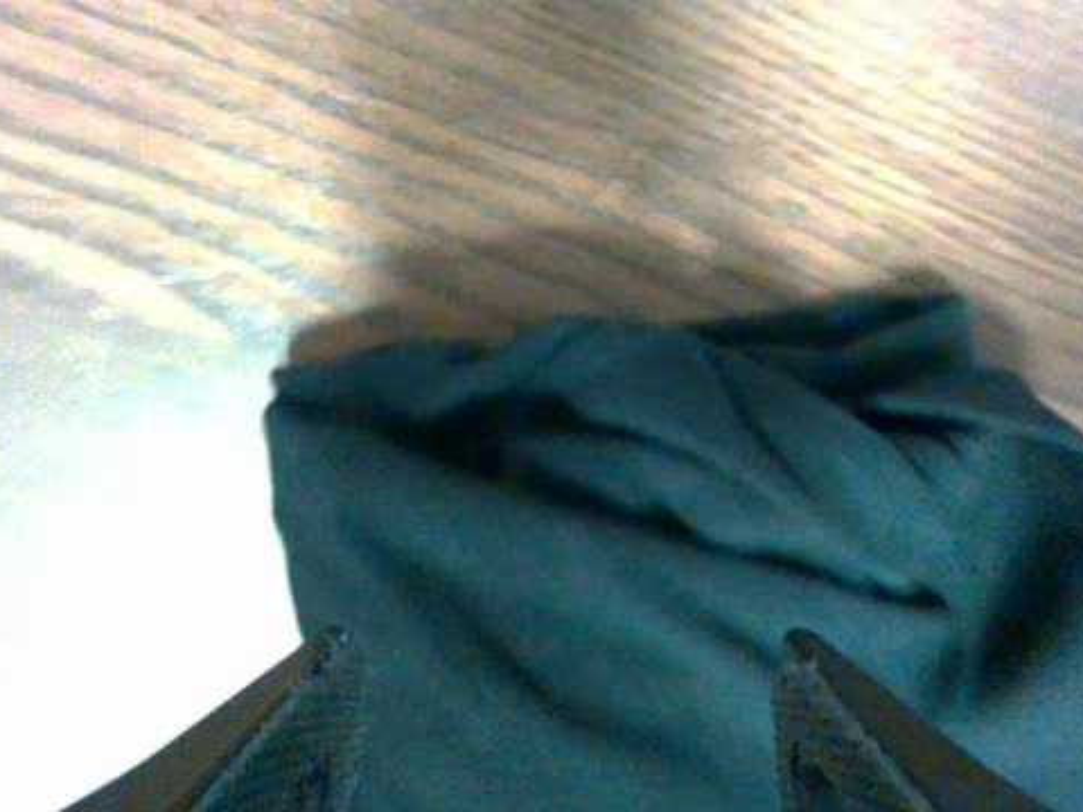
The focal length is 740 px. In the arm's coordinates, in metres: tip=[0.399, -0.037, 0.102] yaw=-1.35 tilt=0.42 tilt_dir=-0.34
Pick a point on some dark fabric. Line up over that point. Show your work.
Dark fabric: at (605, 497)
Going straight down, the gripper lands at: (474, 509)
Gap right in the picture ≈ 0.034 m
Gap up in the picture ≈ 0.002 m
Picture right, in the arm's axes = (cos(yaw), sin(yaw)) = (cos(-1.35), sin(-1.35)) = (0.219, -0.976)
Picture up, in the arm's axes = (-sin(yaw), cos(yaw)) = (0.976, 0.219)
Move = gap right · picture right + gap up · picture up = 0.034 · (0.219, -0.976) + 0.002 · (0.976, 0.219) = (0.009, -0.033) m
Goal = tip + move = (0.399, -0.037) + (0.009, -0.033) = (0.408, -0.070) m
Distance to move = √(0.009² + (-0.033)²) = 0.034 m
Already lined up (within 0.02 m)? 0.034 ≥ 0.02, so no
